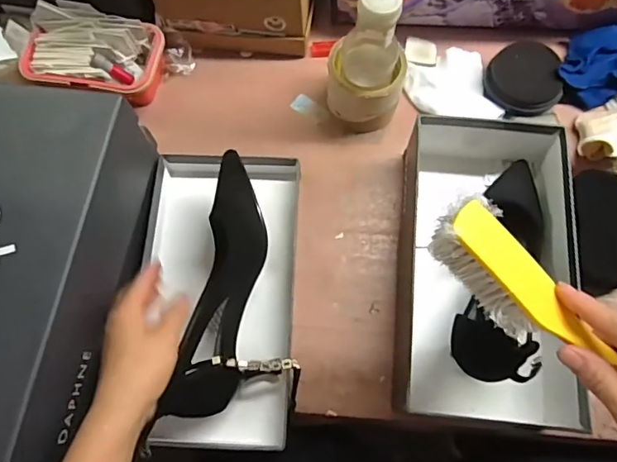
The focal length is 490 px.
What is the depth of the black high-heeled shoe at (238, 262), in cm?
49.9
